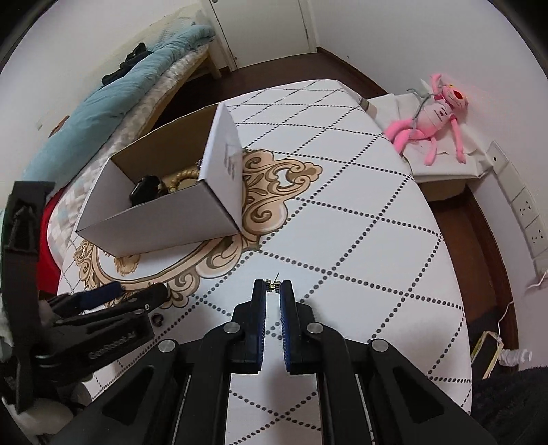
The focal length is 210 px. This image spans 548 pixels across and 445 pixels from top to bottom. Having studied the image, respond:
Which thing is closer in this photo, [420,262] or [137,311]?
[137,311]

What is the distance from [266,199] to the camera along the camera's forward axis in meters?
0.195

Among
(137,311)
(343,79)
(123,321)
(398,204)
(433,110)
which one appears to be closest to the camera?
(123,321)

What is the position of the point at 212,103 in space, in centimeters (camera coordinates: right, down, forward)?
(-45.1, -96.2, 132.4)

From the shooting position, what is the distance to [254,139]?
244 mm

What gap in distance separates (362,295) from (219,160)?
0.144 m

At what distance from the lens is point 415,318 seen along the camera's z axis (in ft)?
0.380

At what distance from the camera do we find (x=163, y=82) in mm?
688

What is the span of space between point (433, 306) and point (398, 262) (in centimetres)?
4.6

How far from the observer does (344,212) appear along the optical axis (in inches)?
6.68

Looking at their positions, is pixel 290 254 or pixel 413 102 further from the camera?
pixel 413 102

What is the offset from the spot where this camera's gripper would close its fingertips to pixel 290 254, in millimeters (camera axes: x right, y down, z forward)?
(13, -19, 34)

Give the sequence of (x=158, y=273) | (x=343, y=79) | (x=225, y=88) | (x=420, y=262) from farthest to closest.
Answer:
(x=225, y=88) > (x=343, y=79) > (x=158, y=273) > (x=420, y=262)

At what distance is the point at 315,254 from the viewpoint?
6.25 inches

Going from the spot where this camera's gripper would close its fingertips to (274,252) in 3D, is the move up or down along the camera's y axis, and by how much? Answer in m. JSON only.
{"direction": "up", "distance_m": 0.021}

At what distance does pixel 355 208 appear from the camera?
0.169 metres

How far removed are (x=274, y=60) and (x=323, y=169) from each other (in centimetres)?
220.5

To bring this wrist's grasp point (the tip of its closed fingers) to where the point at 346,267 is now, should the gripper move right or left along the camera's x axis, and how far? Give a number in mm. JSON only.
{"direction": "right", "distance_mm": 53}

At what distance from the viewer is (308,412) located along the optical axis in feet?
0.340

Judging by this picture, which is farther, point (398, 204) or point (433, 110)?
point (433, 110)

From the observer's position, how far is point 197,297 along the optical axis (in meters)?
0.164

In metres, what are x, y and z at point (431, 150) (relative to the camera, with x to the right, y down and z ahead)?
(0.477, -0.248, 0.466)

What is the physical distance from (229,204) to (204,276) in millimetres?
65

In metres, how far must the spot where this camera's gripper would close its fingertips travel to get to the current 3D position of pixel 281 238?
0.054

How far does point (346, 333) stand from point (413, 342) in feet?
0.169

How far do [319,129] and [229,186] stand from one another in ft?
0.459

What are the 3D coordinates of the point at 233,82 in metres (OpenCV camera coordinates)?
(-0.340, -1.309, 1.480)
